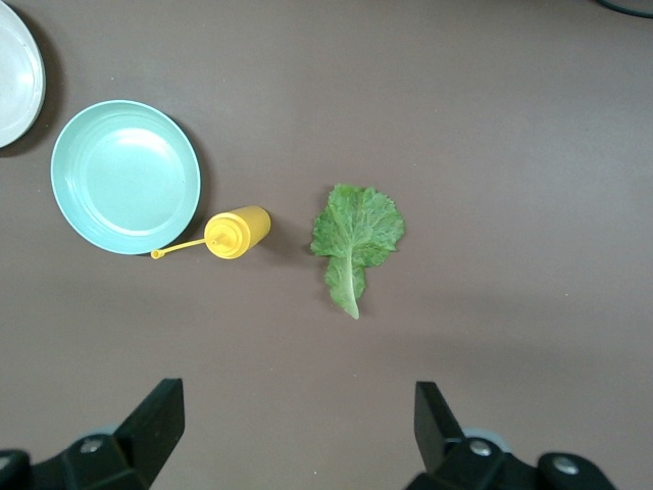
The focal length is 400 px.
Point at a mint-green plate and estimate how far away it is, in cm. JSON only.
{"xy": [126, 168], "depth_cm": 52.8}
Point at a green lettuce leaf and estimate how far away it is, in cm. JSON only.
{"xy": [359, 227], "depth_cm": 51.6}
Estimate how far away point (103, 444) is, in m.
0.107
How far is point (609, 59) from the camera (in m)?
0.488
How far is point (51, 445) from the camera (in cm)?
60.6
